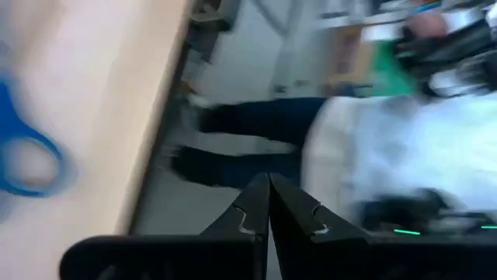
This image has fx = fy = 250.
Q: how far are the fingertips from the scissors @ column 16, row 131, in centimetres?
18.7
